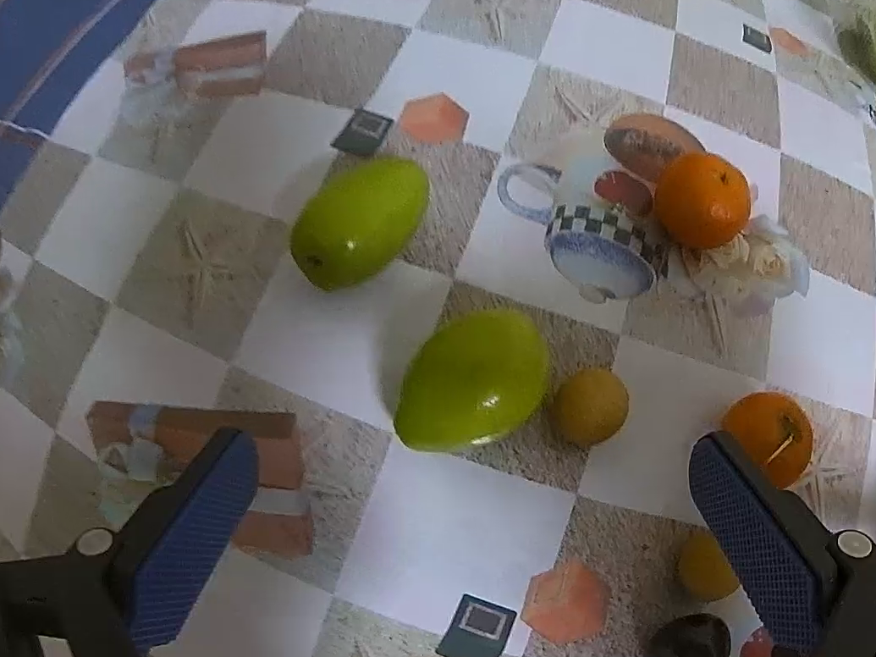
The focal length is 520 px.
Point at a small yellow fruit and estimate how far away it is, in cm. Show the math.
Location: (589, 410)
Edge pixels: (561, 436), (618, 378)
Size in the image = sqrt((618 - 561)^2 + (436 - 378)^2) = 81 px
Real size ≈ 2.6 cm
Depth = focal length * real size / size in the image = 520 * 2.6 / 81 = 16.7 cm
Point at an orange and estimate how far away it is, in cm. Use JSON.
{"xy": [702, 204], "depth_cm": 17.9}
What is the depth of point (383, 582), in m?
0.15
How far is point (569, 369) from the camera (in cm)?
18.2
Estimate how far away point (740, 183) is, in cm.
18.2
